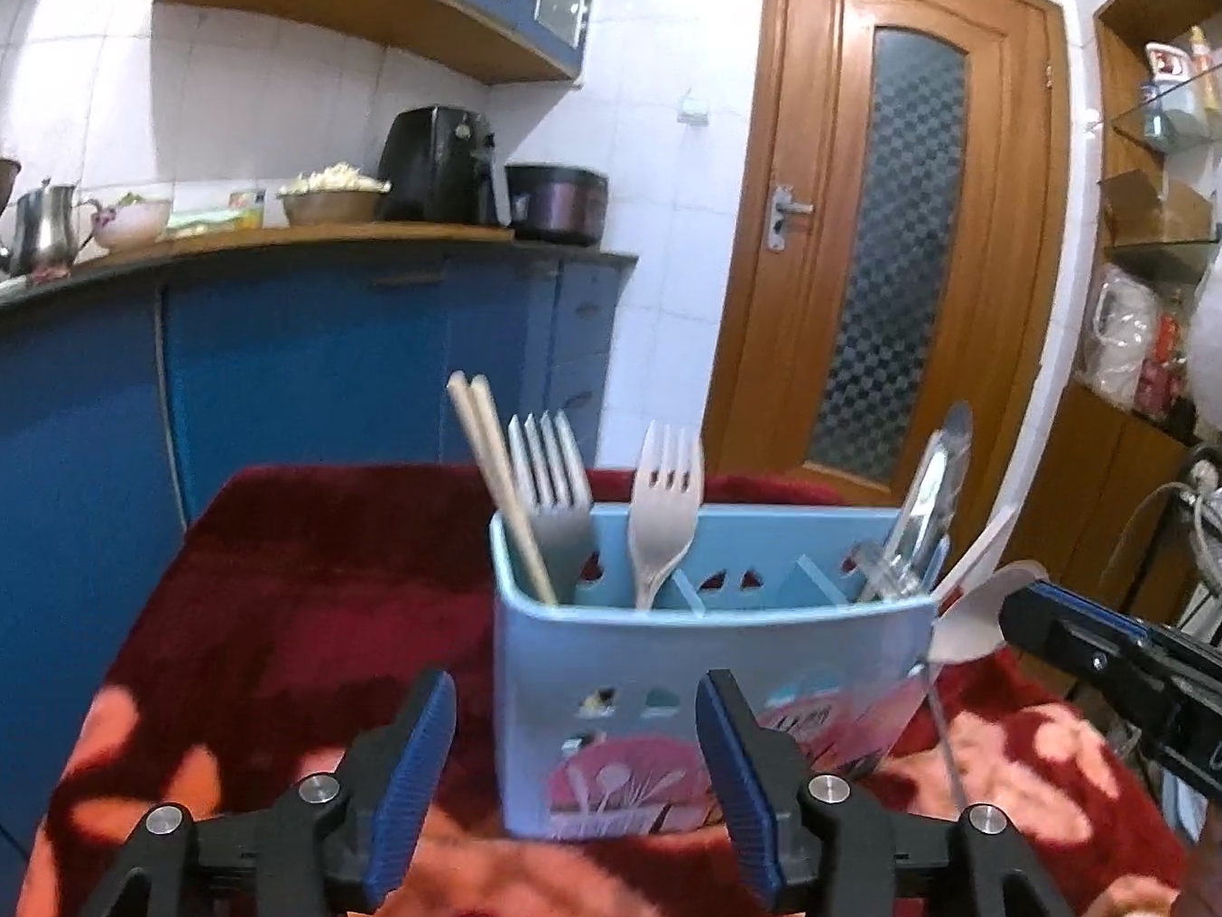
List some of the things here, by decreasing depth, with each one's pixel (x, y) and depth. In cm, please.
rice cooker: [548, 203]; 115.0 cm
black air fryer: [437, 162]; 88.0 cm
brown bowl: [311, 208]; 72.0 cm
metal tongs: [902, 568]; 21.9 cm
metal fork: [667, 495]; 19.4 cm
metal fork: [550, 476]; 18.7 cm
wooden chopsticks: [474, 404]; 16.5 cm
blue plastic utensil holder: [596, 735]; 16.0 cm

